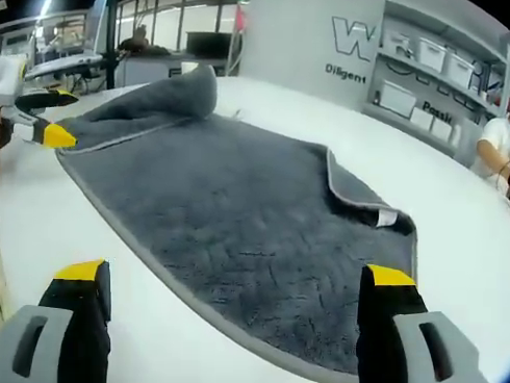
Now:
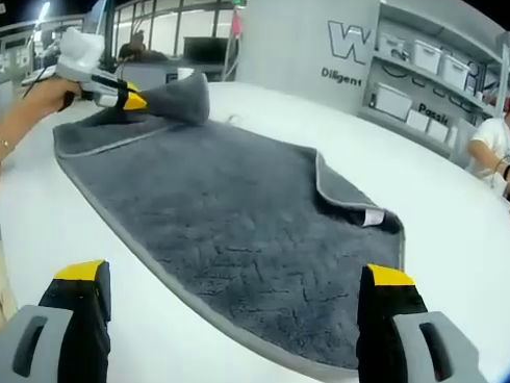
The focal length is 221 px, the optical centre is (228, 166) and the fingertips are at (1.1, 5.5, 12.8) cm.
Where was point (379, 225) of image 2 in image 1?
[392, 226]
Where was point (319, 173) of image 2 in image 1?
[330, 171]
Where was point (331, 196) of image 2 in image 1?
[344, 195]
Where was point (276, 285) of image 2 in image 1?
[292, 292]
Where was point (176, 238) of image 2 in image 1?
[184, 241]
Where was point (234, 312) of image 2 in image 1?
[249, 321]
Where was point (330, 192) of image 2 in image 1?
[342, 191]
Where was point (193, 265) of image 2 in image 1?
[203, 271]
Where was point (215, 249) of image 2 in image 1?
[226, 253]
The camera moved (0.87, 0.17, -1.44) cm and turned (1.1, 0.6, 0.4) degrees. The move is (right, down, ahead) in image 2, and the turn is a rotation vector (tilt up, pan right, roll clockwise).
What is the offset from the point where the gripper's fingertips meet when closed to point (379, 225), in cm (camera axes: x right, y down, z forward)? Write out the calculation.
Match in image 1: (392, 226)
Lens distortion: too large to triangulate
Depth ≈ 22.8 cm
Right of the camera ≈ 19.3 cm
Down from the camera ≈ 7.5 cm
Offset = (right, down, depth) − fingertips = (19.3, 7.5, 22.8) − (1.1, 5.5, 12.8) = (18.2, 2.0, 10.0) cm
Between the fingers? no
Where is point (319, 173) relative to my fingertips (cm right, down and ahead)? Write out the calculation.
Match in image 1: (330, 171)
Lens distortion: small
Without the rotation = (330, 171) rotated by (-1.1, -0.6, -0.4) degrees = (327, 175)
Shift in x = 327 − 319 = 8 px, too small to triangulate
Depth ≈ 30.0 cm
Right of the camera ≈ 13.0 cm
Down from the camera ≈ 0.9 cm
Offset = (right, down, depth) − fingertips = (13.0, 0.9, 30.0) − (1.1, 5.5, 12.8) = (11.9, -4.6, 17.2) cm
Between the fingers? no
